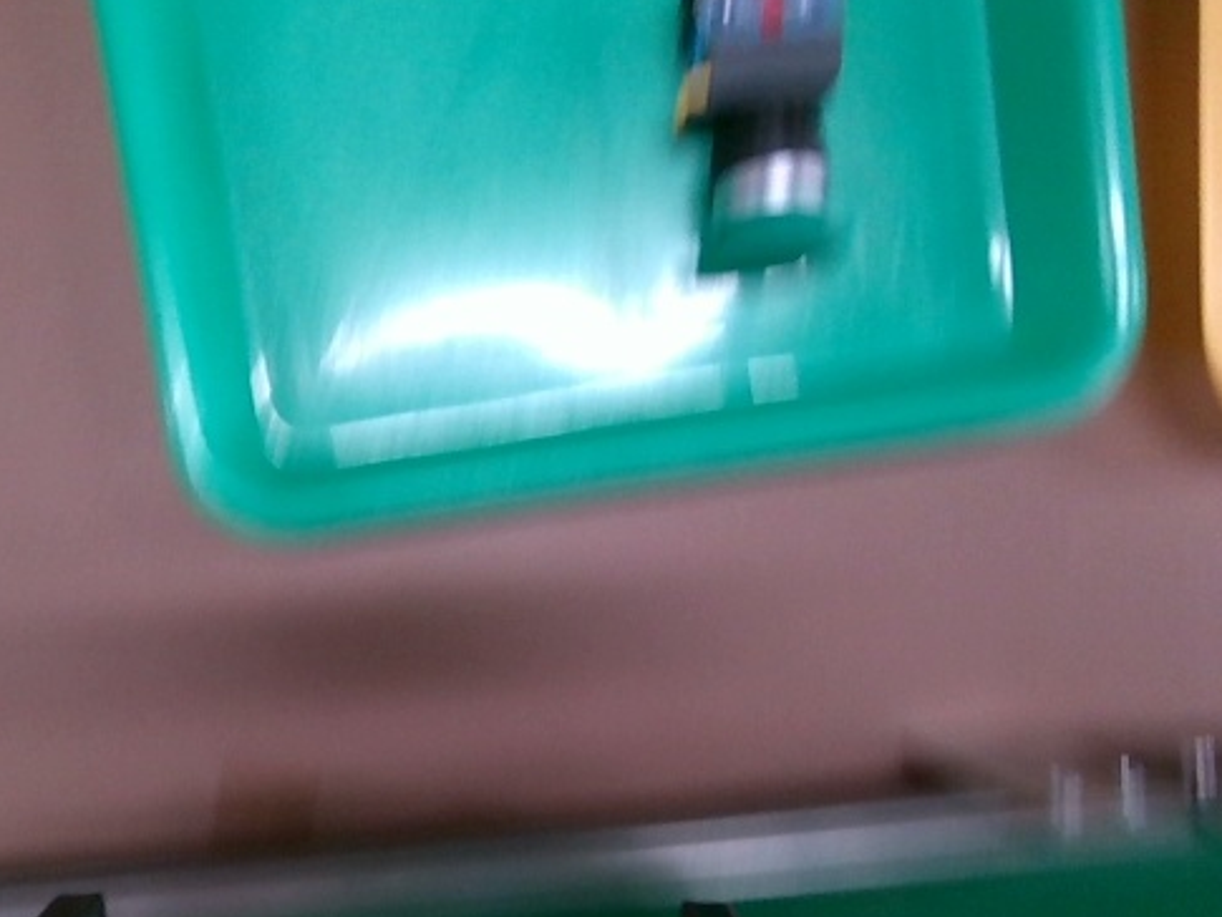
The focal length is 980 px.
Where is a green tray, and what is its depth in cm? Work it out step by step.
Position in the image: (414, 180)
Edge pixels: (139, 249), (1140, 249)
Apparent size = 1140 − 139 = 1001 px
Actual size ≈ 25.3 cm
Distance from the camera = focal length × actual size / apparent size = 980 × 25.3 / 1001 = 24.8 cm
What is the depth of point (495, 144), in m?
0.265
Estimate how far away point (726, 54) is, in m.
0.235
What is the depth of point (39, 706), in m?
0.282
